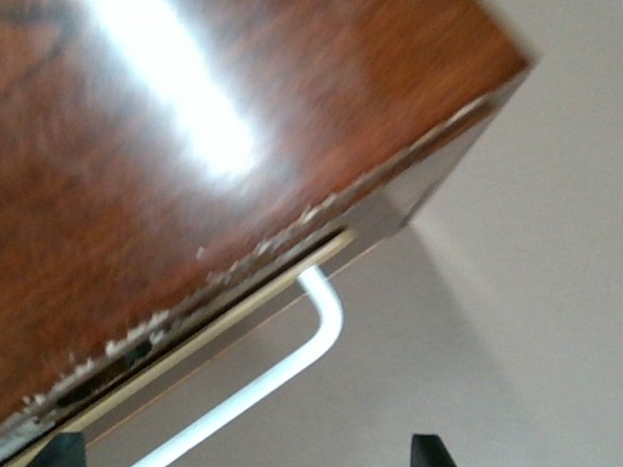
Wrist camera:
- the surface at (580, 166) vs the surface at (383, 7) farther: The surface at (580, 166).
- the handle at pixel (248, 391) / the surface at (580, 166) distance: 11.8 in.
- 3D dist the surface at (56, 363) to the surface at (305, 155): 3.7 in.
